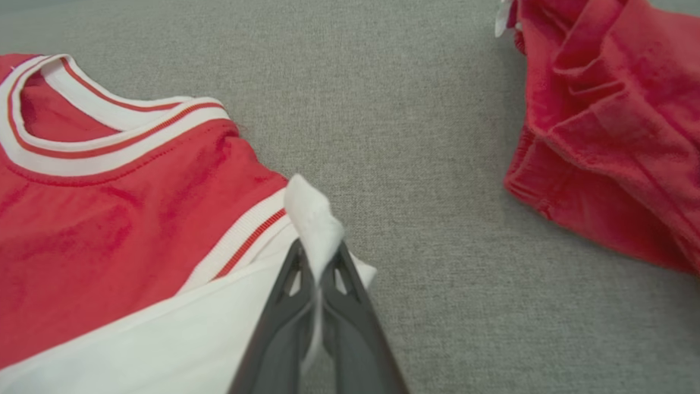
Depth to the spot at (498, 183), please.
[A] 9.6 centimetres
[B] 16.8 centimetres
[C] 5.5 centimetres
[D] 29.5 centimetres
B
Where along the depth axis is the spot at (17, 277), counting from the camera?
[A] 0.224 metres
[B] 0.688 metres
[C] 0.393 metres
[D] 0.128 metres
D
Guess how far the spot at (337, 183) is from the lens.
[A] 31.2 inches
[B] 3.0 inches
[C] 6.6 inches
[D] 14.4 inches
C
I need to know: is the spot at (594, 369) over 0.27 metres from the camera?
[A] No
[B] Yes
A
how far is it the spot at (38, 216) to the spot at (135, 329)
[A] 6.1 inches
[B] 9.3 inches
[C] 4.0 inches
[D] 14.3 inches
C
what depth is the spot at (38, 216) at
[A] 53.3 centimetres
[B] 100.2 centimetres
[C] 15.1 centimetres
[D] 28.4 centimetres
C
